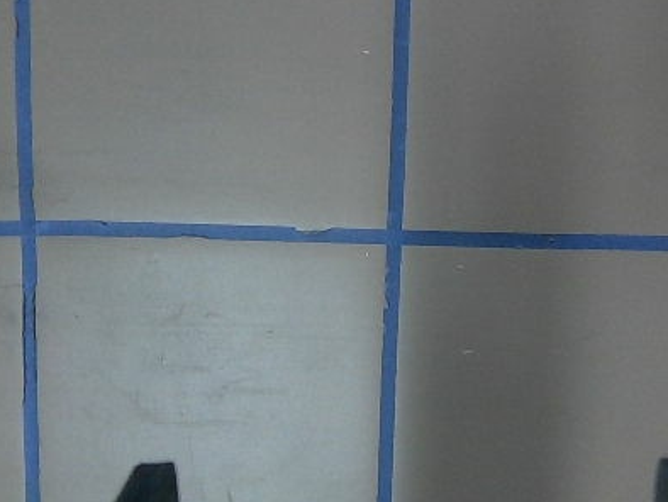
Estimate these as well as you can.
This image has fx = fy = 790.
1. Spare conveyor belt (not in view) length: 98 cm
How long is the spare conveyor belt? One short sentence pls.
The spare conveyor belt is 98 cm long.
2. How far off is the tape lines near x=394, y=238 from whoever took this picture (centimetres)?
51.4 cm
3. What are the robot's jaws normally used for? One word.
Grasping
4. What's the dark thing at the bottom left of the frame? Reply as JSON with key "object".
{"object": "gripper finger"}
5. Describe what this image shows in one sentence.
A flat, scuffed grey surface divided into a grid by strips of blue tape, with dark gripper tips poking in at the bottom edge.
